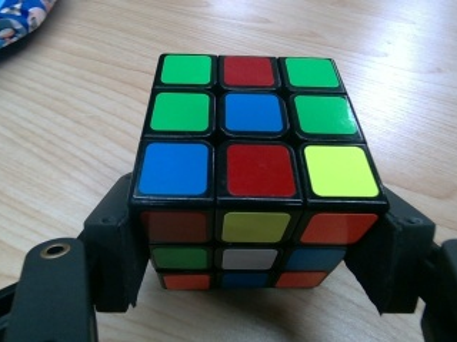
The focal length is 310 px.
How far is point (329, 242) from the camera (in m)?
0.070
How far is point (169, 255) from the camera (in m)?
0.075
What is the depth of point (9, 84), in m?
0.173
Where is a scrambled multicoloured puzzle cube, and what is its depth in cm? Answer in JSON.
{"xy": [257, 195], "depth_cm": 6.0}
